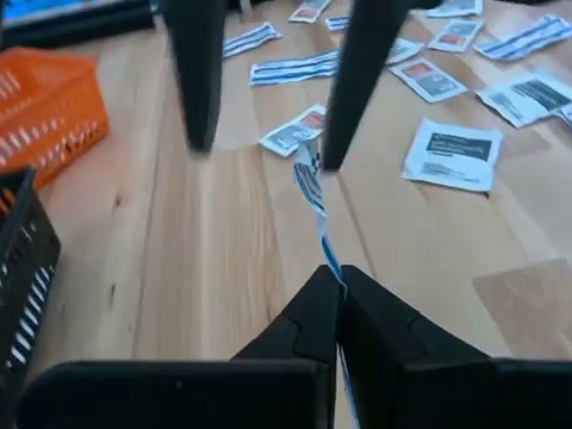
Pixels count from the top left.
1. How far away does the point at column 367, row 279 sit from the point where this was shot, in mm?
About 93 millimetres.
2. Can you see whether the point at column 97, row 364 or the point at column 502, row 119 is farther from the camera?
The point at column 502, row 119.
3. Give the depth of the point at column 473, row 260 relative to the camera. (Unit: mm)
About 187 millimetres.
